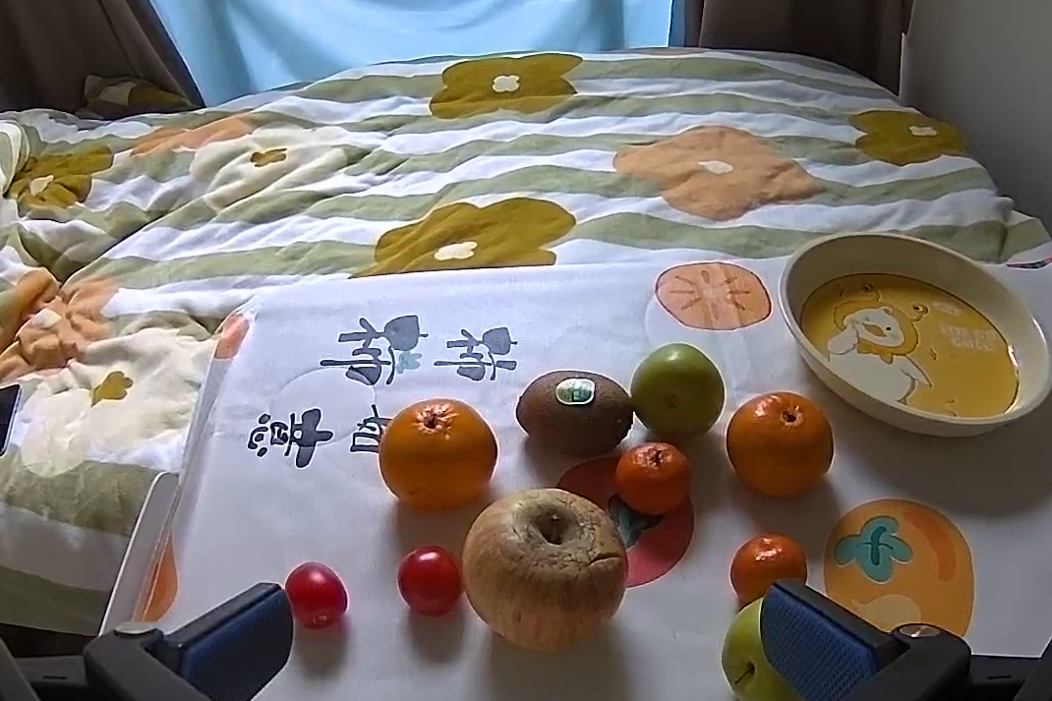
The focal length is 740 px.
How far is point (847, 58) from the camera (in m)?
1.452
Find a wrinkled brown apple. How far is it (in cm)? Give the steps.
Pixel: (541, 554)
Edge pixels: (463, 569), (625, 569)
Apparent span = 625 − 463 = 162 px
Actual span ≈ 6.9 cm
Depth = focal length × actual span / apparent span = 740 × 6.9 / 162 = 31.5 cm
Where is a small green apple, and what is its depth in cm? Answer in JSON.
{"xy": [737, 657], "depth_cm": 29.0}
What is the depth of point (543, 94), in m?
1.216
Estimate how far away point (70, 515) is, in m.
0.647
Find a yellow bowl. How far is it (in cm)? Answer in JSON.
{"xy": [907, 328], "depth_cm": 46.5}
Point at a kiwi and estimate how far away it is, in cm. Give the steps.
Pixel: (574, 412)
Edge pixels: (522, 394), (630, 429)
Apparent span = √((630 − 522)² + (429 − 394)²) = 114 px
Actual span ≈ 6.2 cm
Depth = focal length × actual span / apparent span = 740 × 6.2 / 114 = 40.2 cm
